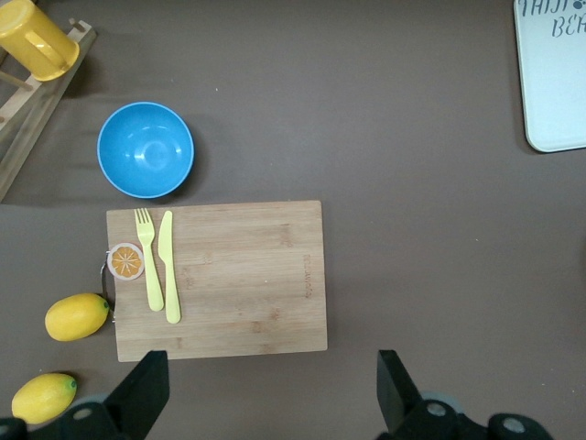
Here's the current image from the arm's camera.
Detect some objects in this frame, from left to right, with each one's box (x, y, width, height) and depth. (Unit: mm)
- yellow mug: [0, 0, 80, 82], 424 mm
- wooden mug rack: [0, 18, 97, 185], 506 mm
- yellow lemon: [12, 373, 65, 51], 509 mm
- yellow lemon: [45, 293, 64, 48], 506 mm
- blue bowl: [97, 102, 98, 97], 534 mm
- wooden cutting board: [107, 201, 220, 160], 552 mm
- orange slice: [107, 243, 37, 37], 537 mm
- yellow fork: [135, 208, 29, 103], 535 mm
- yellow knife: [157, 211, 24, 113], 547 mm
- white tray: [514, 0, 72, 152], 564 mm

